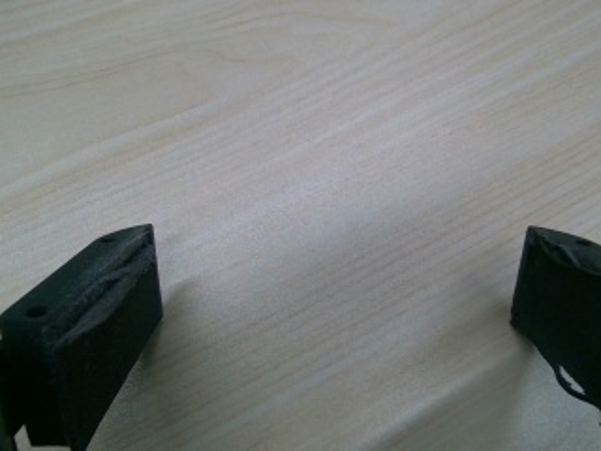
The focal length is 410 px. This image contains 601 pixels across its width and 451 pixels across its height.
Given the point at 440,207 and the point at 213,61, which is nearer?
the point at 440,207

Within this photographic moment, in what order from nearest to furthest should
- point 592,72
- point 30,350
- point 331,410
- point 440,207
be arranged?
point 30,350 < point 331,410 < point 440,207 < point 592,72

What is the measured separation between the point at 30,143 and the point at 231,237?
2.74 inches

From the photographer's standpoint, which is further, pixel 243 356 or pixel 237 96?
pixel 237 96

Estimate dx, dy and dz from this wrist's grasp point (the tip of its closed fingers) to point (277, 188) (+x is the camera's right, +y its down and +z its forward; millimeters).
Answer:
(-17, -17, 3)

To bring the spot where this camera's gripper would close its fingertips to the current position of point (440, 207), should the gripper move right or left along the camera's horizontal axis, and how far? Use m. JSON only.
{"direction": "right", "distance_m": 0.028}

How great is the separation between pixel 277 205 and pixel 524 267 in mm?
62

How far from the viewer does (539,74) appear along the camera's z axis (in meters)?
0.134

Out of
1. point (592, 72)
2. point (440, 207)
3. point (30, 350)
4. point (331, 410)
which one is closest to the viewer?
point (30, 350)

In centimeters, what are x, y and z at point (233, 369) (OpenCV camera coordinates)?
(-1.5, 3.3, 9.4)

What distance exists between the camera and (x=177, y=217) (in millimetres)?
111

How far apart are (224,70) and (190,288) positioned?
75 mm

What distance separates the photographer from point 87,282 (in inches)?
2.69

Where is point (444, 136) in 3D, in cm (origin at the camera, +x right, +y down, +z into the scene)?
(4.4, -2.7, 12.4)

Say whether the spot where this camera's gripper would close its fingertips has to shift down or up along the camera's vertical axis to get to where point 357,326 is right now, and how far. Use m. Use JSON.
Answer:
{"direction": "down", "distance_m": 0.018}

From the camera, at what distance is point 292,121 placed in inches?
4.96

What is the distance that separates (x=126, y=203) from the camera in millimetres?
113

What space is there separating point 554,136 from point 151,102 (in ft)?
0.411

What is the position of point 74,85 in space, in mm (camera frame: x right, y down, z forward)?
(-74, -46, 132)

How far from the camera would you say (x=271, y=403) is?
0.091m

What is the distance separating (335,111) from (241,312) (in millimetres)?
69

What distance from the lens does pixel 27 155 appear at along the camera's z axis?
4.68 inches

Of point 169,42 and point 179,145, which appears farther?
point 169,42

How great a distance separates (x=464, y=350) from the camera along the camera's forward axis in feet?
0.314

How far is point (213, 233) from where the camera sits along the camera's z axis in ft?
0.358

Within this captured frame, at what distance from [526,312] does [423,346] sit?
24 millimetres

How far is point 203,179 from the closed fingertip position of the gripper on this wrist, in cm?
4.3
